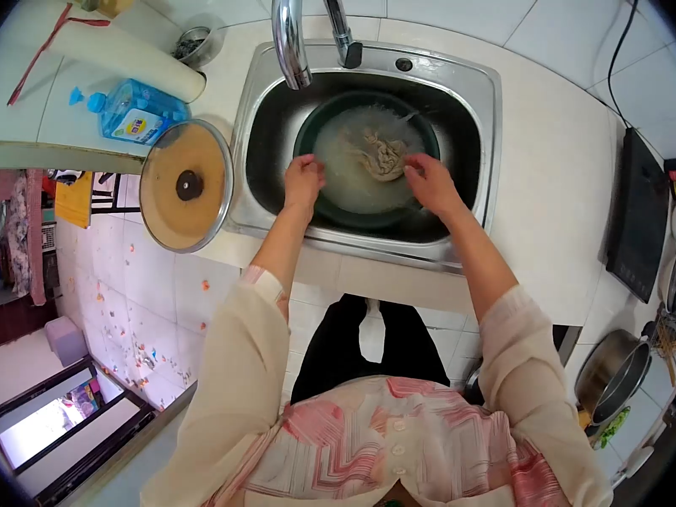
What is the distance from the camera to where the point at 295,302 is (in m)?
1.135

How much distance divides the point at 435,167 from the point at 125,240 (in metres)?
2.146

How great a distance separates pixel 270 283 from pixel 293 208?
0.387 ft

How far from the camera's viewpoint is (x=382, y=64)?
0.381m

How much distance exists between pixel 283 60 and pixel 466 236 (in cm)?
29.9

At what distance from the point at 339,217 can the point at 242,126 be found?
26.8 centimetres

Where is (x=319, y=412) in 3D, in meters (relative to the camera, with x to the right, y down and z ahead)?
(-0.018, 0.165, 0.233)

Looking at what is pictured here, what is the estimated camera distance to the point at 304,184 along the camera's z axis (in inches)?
15.11

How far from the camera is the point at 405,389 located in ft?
0.889

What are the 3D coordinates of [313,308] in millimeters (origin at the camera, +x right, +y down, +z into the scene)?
(-110, 250, 1167)

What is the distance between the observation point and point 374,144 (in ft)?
1.709

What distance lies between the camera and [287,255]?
0.351 meters

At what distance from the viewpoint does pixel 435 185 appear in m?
0.350

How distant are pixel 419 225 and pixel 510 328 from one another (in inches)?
12.97

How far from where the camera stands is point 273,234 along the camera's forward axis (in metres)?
0.353

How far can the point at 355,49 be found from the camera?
29.0 centimetres

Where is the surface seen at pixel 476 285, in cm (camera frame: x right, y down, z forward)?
(18.4, 4.4, 30.8)
